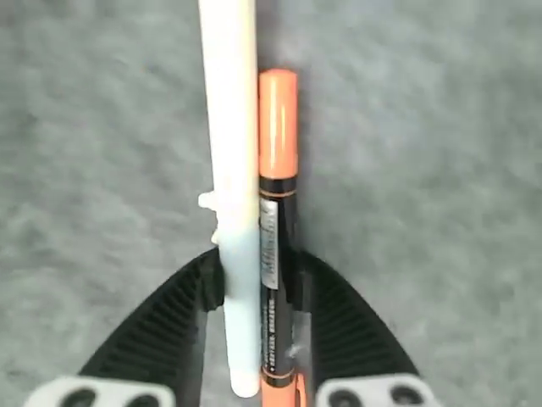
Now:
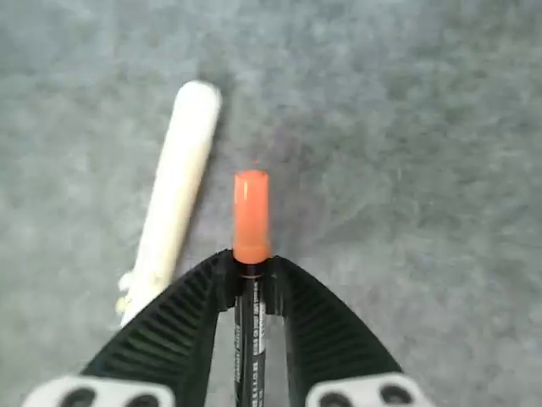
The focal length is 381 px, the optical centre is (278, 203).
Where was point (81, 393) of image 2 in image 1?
on the gripper
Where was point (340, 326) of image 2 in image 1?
on the gripper
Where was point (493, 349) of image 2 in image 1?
out of view
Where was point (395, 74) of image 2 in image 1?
out of view
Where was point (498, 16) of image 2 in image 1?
out of view
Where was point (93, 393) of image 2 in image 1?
on the gripper
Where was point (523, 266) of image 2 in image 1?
out of view
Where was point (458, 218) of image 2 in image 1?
out of view
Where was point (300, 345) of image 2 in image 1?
on the gripper
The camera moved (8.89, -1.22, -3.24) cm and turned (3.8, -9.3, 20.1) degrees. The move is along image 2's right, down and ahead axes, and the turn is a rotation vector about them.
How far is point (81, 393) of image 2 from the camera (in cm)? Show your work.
In image 1: it moves with the camera, so can't triangulate
Depth by eye ≈ 7.3 cm
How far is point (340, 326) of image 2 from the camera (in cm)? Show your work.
In image 1: it moves with the camera, so can't triangulate
Depth by eye ≈ 9.8 cm
